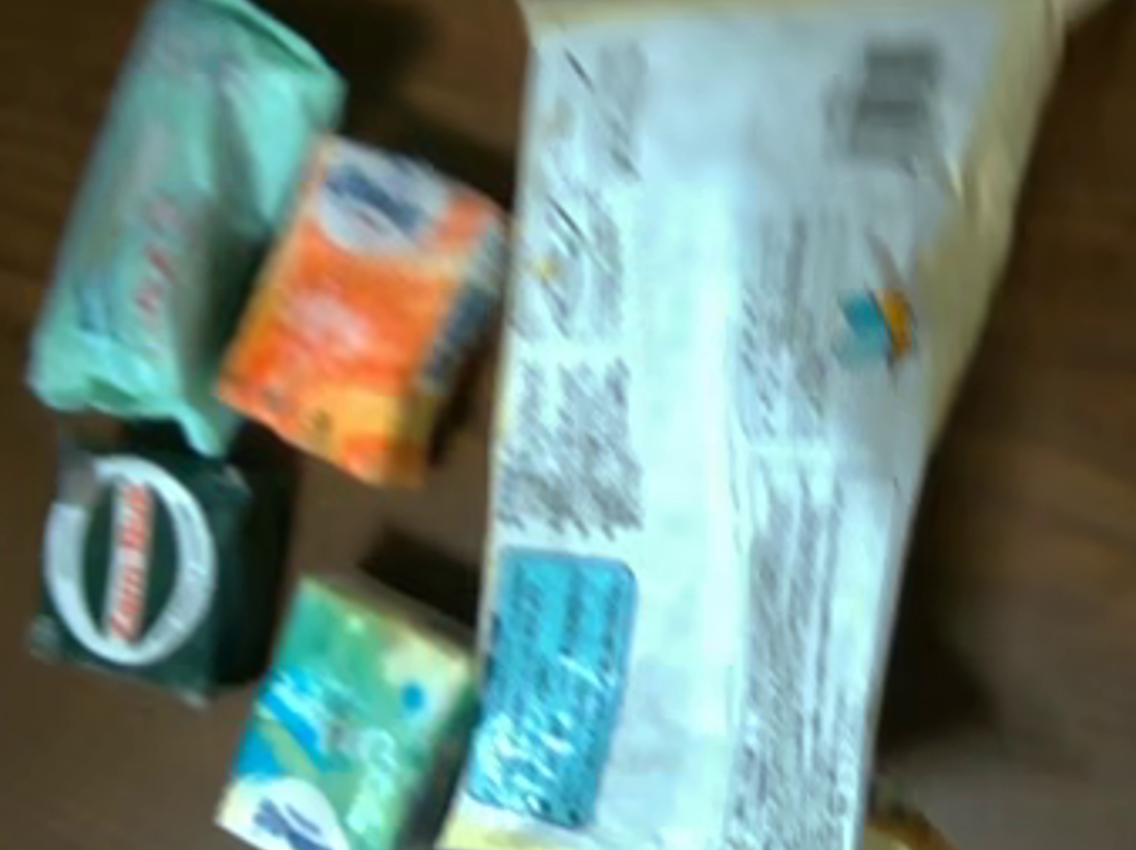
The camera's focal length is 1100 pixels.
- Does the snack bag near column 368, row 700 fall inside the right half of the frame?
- no
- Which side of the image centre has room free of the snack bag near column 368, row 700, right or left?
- right
